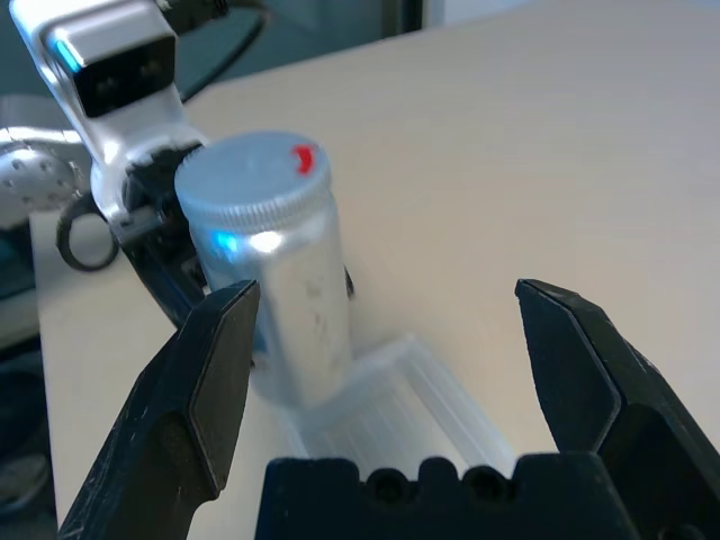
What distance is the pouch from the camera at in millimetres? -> I don't see the pouch anywhere in the frame.
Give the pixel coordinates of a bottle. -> (x=276, y=276)
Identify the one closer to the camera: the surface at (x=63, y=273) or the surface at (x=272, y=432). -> the surface at (x=272, y=432)
